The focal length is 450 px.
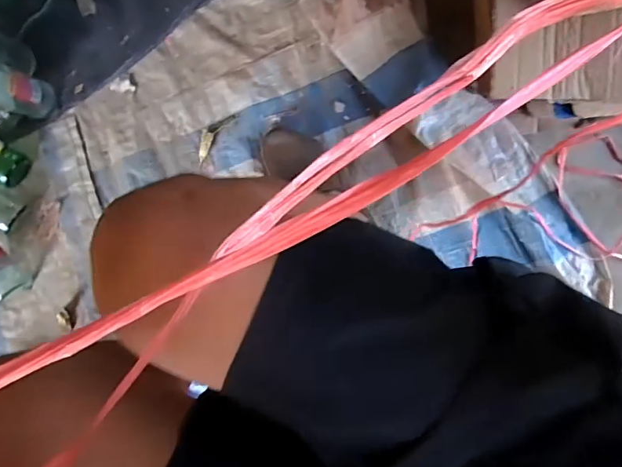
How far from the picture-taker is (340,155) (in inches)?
6.97

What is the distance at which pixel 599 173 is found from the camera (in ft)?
2.242

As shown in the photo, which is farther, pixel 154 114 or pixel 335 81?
pixel 154 114

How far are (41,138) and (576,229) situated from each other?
3.132 feet

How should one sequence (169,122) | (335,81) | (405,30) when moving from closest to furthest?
(405,30) → (335,81) → (169,122)

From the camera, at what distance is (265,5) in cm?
79.9

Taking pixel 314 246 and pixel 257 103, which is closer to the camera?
pixel 314 246

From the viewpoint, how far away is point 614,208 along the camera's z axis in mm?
676

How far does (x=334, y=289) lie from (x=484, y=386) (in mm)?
102

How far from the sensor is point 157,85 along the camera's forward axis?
2.737 feet

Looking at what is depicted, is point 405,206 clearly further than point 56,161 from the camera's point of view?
No

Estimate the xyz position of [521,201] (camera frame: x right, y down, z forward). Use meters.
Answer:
(0.309, -0.047, 0.658)

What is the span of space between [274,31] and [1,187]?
59.0 centimetres

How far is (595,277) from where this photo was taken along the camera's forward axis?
0.662m

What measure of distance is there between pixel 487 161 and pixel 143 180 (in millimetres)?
585

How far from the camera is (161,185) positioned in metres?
0.263

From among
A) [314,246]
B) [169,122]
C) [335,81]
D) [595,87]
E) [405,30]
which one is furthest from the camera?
[169,122]

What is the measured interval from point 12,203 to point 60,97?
0.727ft

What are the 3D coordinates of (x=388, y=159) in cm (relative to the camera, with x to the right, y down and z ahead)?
(12.9, -12.1, 74.4)

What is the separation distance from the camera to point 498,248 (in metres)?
0.678

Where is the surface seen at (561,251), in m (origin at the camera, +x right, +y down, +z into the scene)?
(0.365, 0.027, 0.649)

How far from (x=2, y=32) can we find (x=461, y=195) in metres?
0.892

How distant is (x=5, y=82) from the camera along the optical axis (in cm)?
77.8
